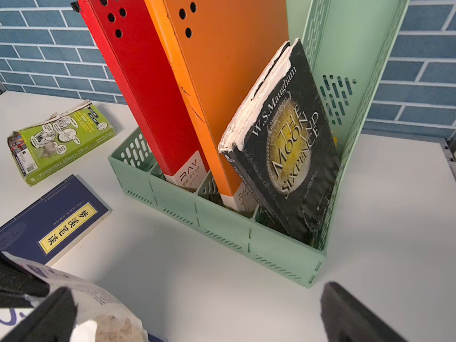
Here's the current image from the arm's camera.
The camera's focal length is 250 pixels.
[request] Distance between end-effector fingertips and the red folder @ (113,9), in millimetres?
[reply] It measures 263mm.
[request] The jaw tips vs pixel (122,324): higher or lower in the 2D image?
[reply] The jaw tips are higher in the 2D image.
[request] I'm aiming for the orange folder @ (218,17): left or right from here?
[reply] Right, no doubt.
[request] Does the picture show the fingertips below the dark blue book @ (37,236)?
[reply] Yes.
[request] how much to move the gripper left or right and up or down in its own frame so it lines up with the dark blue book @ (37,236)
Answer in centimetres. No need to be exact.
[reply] Go 26cm left and 23cm down.
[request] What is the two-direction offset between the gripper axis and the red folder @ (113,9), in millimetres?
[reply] Shift 83mm left and 91mm up.
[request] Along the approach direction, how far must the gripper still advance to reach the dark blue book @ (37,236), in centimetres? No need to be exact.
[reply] Approx. 26cm.
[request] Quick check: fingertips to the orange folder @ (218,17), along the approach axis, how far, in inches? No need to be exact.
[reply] 9in in the pointing direction.
